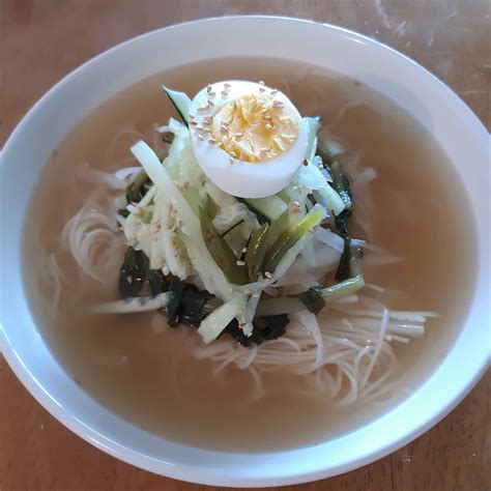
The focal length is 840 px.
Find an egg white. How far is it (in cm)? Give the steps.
Location: (237, 168)
Edge pixels: (198, 92), (279, 190)
Size in pixels = sqrt((279 - 198)^2 + (190 - 92)^2) = 127 px
Real size ≈ 4.7 cm
Distance = focal length * real size / size in pixels = 840 * 4.7 / 127 = 31.1 cm
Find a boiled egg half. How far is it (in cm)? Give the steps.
Location: (247, 137)
Edge pixels: (201, 90), (289, 181)
Size in pixels = sqrt((289 - 201)^2 + (181 - 90)^2) = 127 px
Real size ≈ 4.8 cm
Distance = focal length * real size / size in pixels = 840 * 4.8 / 127 = 31.7 cm
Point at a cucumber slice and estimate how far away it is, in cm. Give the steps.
Location: (266, 207)
Edge pixels: (237, 198), (285, 210)
Size in pixels = sqrt((285 - 237)^2 + (210 - 198)^2) = 49 px
Real size ≈ 1.9 cm
Distance = focal length * real size / size in pixels = 840 * 1.9 / 49 = 32.6 cm
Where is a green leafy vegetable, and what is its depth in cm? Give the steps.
Location: (310, 298)
Edge pixels: (256, 313), (364, 284)
Size in pixels = sqrt((364 - 256)^2 + (313 - 284)^2) = 112 px
Real size ≈ 4.5 cm
Distance = focal length * real size / size in pixels = 840 * 4.5 / 112 = 33.8 cm
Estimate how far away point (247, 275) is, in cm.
32.5
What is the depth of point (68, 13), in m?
0.428
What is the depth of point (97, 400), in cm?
32.8
